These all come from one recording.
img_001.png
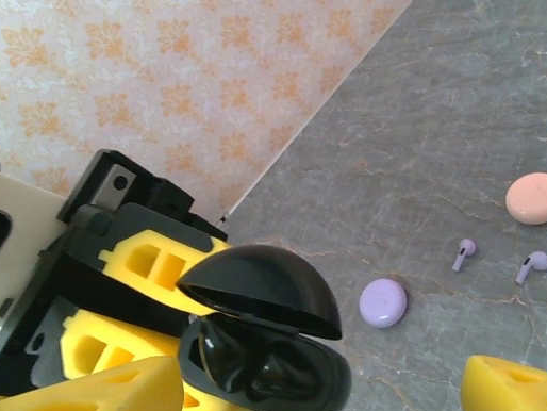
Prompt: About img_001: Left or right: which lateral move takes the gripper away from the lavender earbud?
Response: left

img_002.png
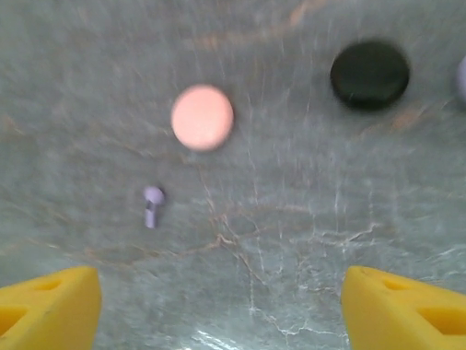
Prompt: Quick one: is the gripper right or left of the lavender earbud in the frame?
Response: right

